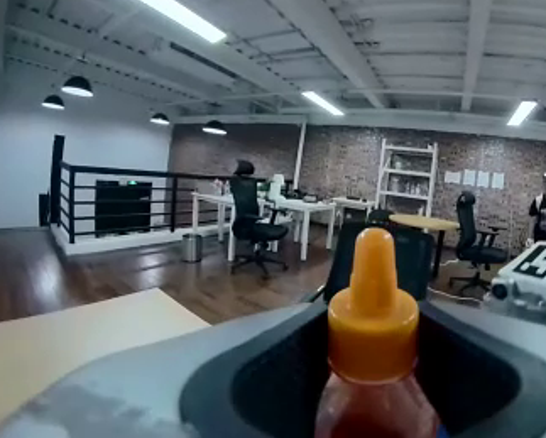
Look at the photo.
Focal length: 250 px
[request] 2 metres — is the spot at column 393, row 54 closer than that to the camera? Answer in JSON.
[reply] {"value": false}
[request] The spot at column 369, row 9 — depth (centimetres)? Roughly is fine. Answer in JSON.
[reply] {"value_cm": 192}
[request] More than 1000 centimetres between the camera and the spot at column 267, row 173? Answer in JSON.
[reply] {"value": false}
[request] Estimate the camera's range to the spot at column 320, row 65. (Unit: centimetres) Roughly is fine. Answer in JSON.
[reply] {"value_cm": 357}
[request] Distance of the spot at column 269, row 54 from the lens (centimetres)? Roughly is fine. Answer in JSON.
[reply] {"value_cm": 355}
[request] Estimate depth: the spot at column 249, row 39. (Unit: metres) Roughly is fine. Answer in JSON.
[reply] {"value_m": 3.17}
